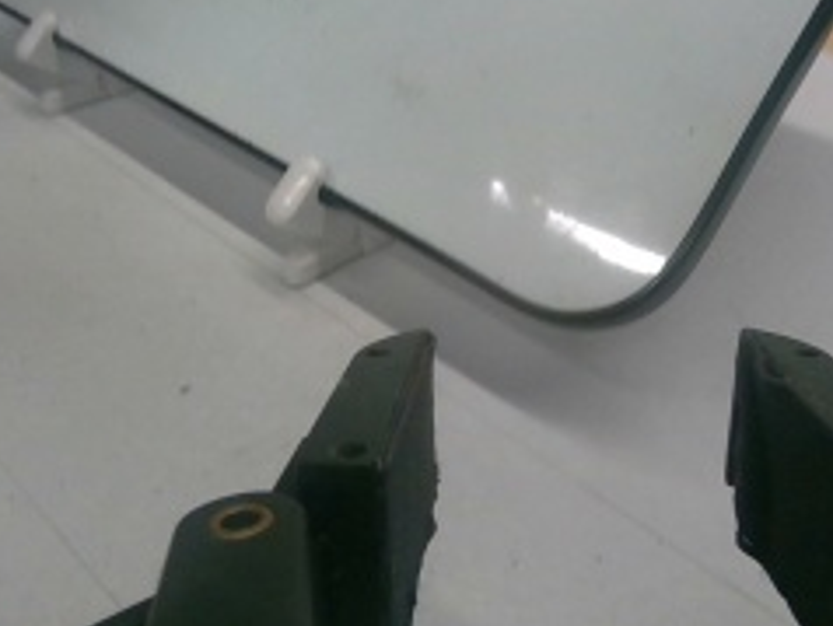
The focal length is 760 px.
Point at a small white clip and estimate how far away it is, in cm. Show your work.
Location: (330, 236)
Edge pixels: (274, 190), (340, 263)
Apparent size = √((340 − 274)² + (263 − 190)²) = 98 px
Actual size ≈ 3.2 cm
Depth = focal length × actual size / apparent size = 760 × 3.2 / 98 = 24.8 cm
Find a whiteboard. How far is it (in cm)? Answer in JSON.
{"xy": [530, 82], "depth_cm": 20.6}
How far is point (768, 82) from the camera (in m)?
0.179
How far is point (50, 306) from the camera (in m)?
0.234
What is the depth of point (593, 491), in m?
0.190
